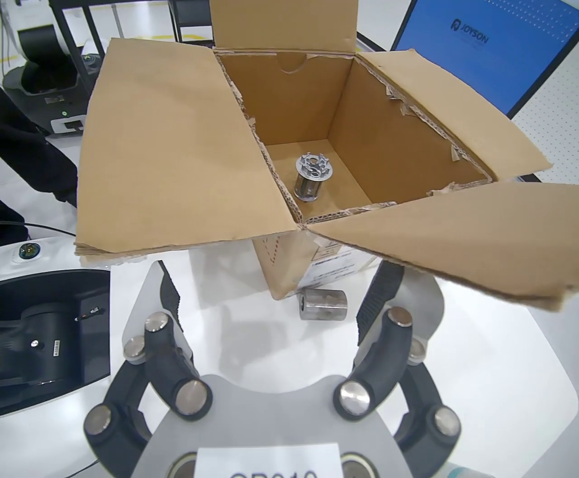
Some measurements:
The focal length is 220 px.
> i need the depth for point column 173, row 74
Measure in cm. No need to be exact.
I'd estimate 20 cm.
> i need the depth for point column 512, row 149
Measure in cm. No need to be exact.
I'd estimate 24 cm.
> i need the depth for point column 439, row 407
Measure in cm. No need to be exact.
I'd estimate 7 cm.
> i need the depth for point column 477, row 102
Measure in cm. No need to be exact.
I'd estimate 29 cm.
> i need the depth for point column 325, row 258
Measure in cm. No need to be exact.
I'd estimate 21 cm.
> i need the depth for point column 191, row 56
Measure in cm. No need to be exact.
I'd estimate 24 cm.
